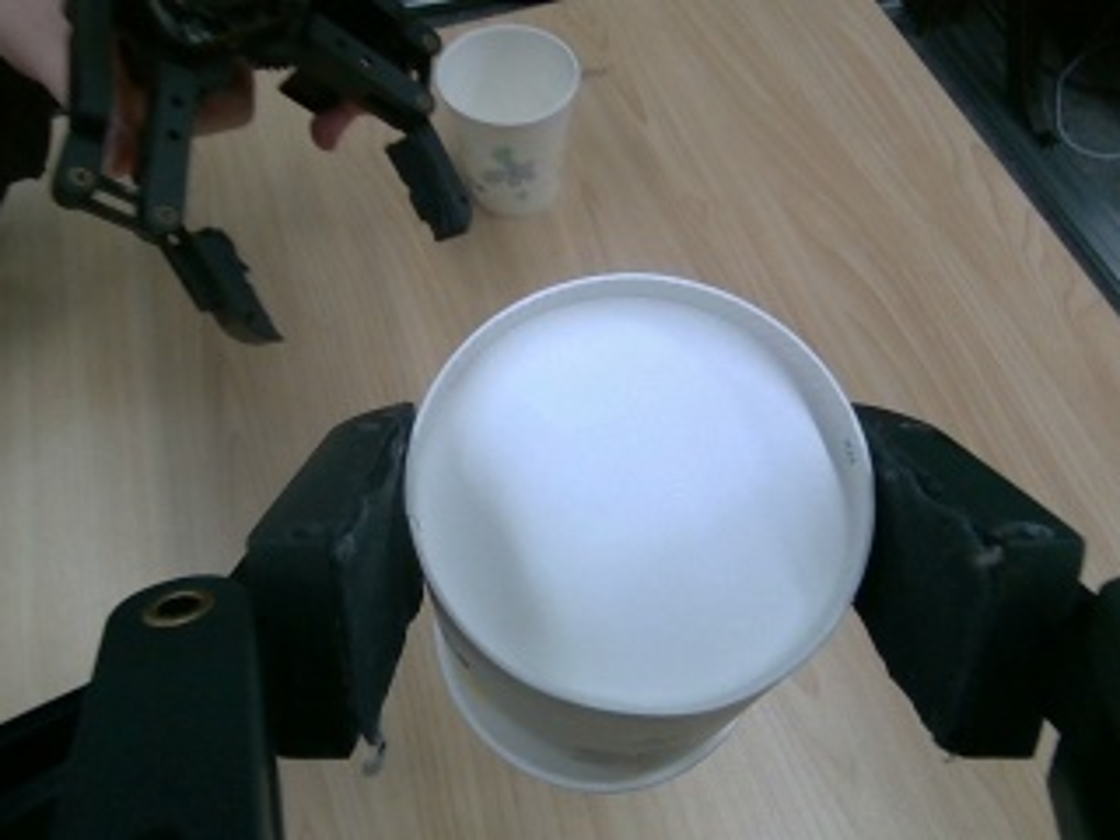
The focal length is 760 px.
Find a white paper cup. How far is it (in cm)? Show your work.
Position in the image: (509, 68)
Edge pixels: (456, 120), (568, 120)
Apparent span = 568 - 456 = 112 px
True span: about 5.6 cm
Depth = focal length * true span / apparent span = 760 * 5.6 / 112 = 38.0 cm
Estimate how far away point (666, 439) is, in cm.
9.0
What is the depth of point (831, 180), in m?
0.46
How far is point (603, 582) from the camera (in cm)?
8.3
